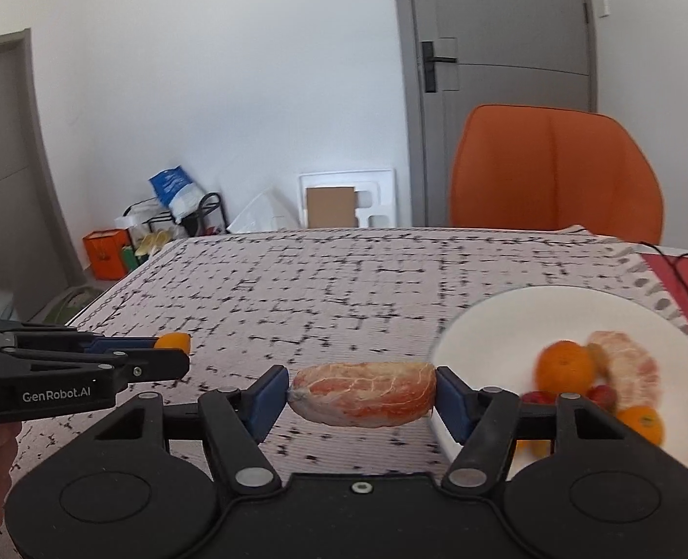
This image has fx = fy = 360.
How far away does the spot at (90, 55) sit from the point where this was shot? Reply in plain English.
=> Relative to the camera, the spot at (90, 55) sits at a depth of 1.58 metres.
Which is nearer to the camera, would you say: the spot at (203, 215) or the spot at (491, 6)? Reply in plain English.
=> Comparing how far the spot at (203, 215) and the spot at (491, 6) are from the camera, the nearer is the spot at (491, 6).
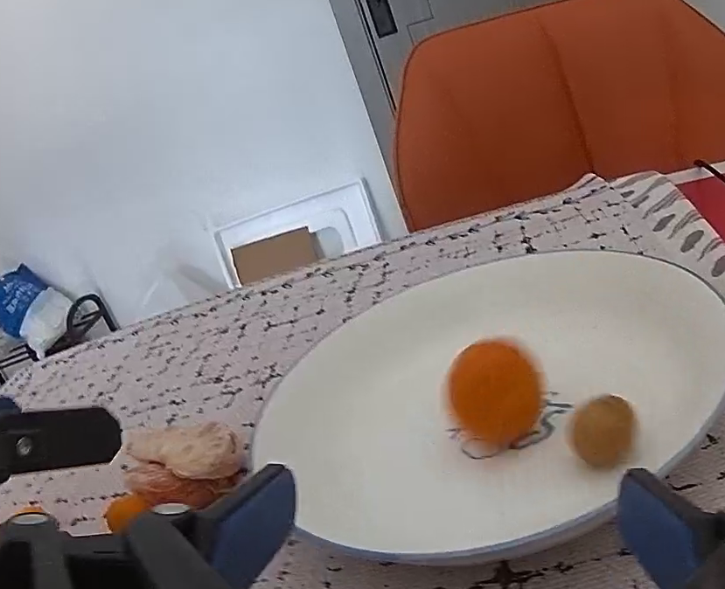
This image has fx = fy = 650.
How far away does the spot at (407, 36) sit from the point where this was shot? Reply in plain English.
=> Relative to the camera, the spot at (407, 36) sits at a depth of 1.61 metres.
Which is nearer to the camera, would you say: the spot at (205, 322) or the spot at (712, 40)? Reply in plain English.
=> Comparing how far the spot at (205, 322) and the spot at (712, 40) are from the camera, the nearer is the spot at (205, 322).
